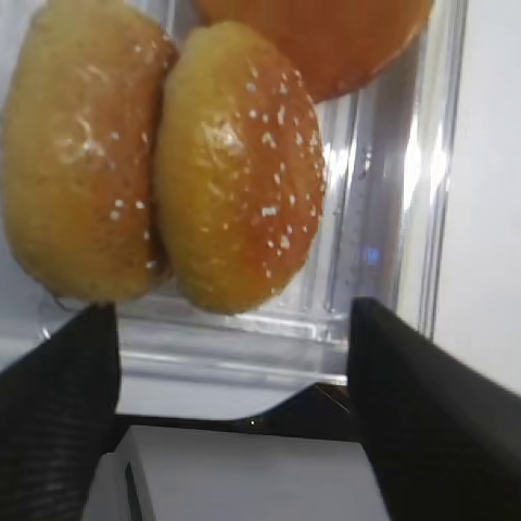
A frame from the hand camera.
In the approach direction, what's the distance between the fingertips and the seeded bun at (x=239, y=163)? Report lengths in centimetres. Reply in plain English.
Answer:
Looks like 4.2 cm.
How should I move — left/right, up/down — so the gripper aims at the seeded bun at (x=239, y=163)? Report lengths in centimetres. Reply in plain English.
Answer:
Move 0.2 cm to the right and 3.5 cm up to align with the seeded bun at (x=239, y=163).
